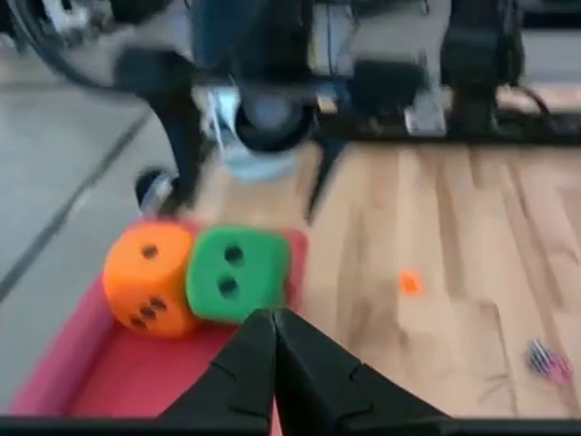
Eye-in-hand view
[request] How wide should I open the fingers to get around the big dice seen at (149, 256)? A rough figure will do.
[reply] About 0.07 m.
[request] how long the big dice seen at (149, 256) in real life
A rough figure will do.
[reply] About 0.11 m.
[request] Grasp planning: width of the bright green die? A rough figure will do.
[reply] About 0.08 m.
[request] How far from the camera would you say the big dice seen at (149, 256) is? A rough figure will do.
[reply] About 0.40 m.
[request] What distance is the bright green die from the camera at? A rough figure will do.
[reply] About 0.38 m.
